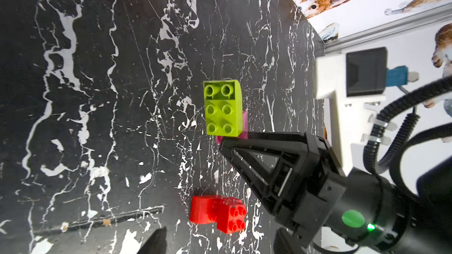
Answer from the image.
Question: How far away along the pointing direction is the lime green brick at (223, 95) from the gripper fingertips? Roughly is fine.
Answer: It's 9 centimeters.

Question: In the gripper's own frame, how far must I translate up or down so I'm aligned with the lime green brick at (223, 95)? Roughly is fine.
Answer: Go 4 centimeters up.

